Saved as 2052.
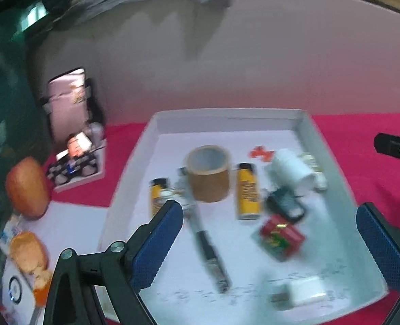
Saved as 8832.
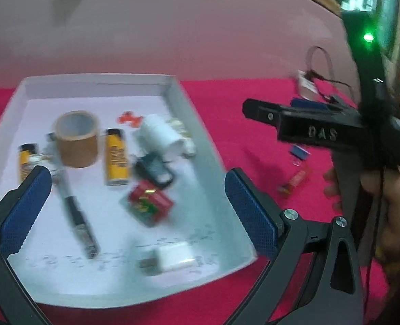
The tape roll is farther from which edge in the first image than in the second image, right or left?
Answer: left
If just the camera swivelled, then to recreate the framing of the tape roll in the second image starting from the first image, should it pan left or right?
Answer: right
